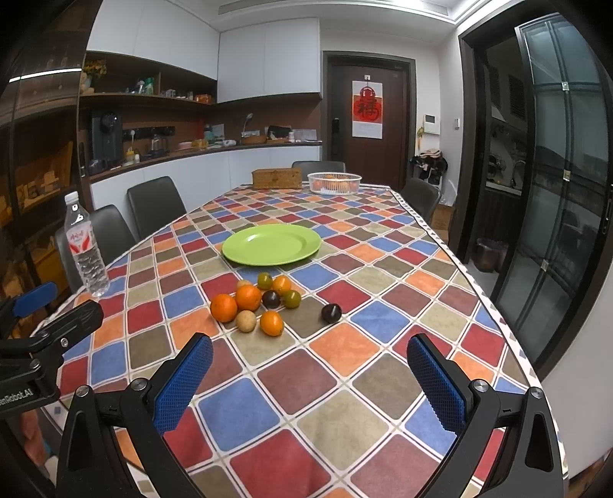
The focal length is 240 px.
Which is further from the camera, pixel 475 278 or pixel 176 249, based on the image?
pixel 475 278

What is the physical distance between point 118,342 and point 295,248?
40.0cm

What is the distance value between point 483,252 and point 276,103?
2488 mm

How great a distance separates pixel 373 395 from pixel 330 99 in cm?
266.4

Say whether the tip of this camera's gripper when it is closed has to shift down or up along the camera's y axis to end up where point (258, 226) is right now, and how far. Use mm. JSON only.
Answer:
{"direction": "up", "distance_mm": 133}

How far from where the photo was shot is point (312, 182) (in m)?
1.050

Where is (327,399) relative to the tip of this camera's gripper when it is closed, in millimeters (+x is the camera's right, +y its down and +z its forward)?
(17, 104, 87)

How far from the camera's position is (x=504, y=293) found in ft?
3.948

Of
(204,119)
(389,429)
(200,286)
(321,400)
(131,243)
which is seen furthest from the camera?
(204,119)

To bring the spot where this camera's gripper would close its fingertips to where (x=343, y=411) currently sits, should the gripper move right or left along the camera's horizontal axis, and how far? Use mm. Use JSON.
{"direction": "right", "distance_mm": 32}

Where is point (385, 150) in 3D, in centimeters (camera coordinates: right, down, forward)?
(83.1, -125.4, 231.3)

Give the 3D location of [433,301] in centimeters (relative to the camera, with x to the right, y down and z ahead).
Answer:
(20.8, 6.3, 35.6)

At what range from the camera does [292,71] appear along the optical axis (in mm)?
1607

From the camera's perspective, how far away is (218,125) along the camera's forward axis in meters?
2.151

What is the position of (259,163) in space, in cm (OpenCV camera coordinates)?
(-48.3, -96.3, 208.5)

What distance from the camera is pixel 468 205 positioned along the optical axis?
5.601 ft

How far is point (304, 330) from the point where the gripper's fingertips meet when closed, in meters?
0.187

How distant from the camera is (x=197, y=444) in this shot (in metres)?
0.157

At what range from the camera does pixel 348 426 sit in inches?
7.34

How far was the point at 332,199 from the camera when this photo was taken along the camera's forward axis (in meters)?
0.947

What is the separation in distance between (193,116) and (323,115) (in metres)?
1.362

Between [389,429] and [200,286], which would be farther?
[200,286]

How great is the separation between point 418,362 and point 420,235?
1.980 ft

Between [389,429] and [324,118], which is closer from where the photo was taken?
[389,429]

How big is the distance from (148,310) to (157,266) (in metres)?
0.168

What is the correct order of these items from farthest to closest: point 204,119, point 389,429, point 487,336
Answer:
point 204,119, point 487,336, point 389,429

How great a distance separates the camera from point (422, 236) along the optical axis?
0.607 meters
